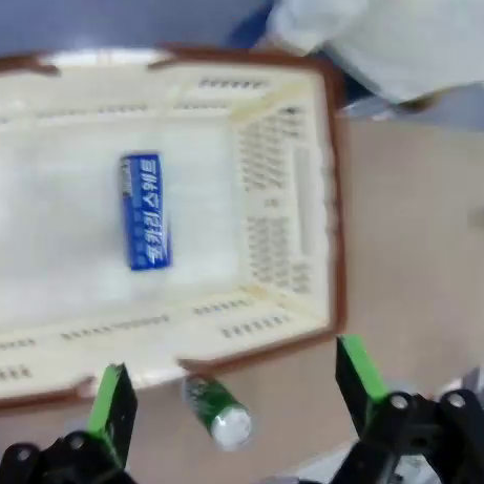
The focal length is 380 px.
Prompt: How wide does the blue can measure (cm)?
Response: About 4.7 cm.

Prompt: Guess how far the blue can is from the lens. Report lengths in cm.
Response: About 42.1 cm.

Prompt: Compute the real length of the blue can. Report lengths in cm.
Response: About 13.1 cm.

